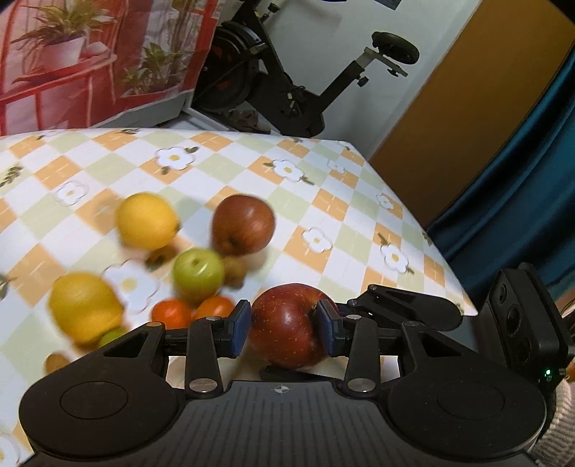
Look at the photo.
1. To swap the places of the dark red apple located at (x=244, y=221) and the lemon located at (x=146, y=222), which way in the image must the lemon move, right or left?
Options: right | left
right
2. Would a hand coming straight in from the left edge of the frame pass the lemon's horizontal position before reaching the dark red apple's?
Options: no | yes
yes
